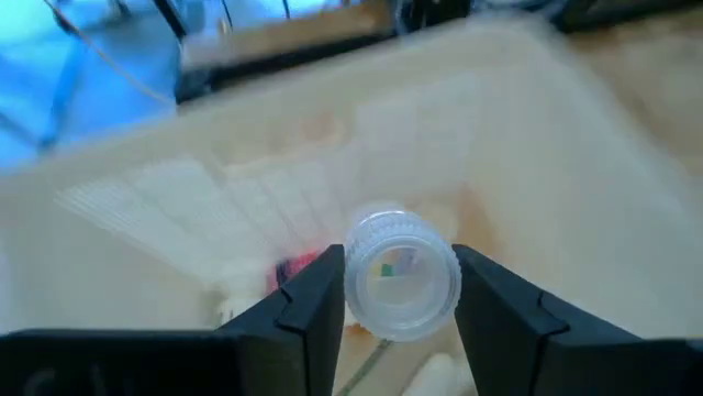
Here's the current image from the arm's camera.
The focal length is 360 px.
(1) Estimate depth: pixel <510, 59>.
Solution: About 21.8 cm
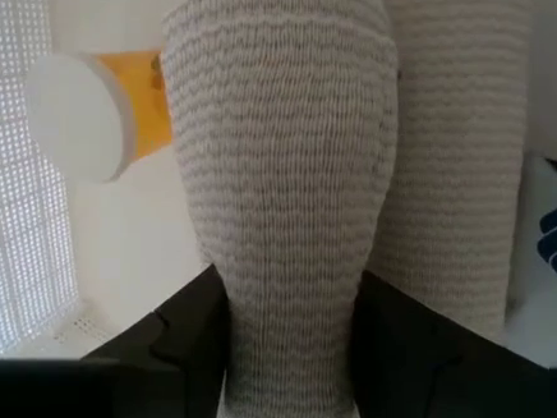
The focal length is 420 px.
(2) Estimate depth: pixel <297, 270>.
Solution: About 8.1 cm
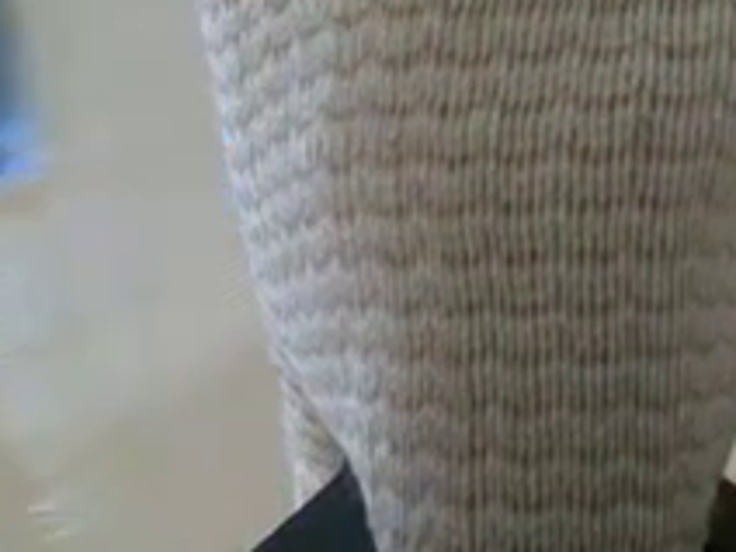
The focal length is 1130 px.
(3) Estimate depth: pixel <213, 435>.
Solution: About 33.8 cm
